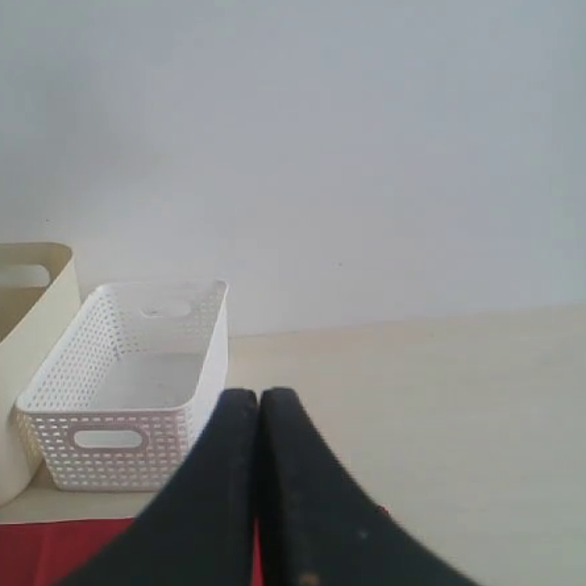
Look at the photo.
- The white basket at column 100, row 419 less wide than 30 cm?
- Yes.
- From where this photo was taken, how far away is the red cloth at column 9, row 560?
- Looks like 47.3 cm.
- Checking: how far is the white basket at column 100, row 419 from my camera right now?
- Maybe 49.4 cm.
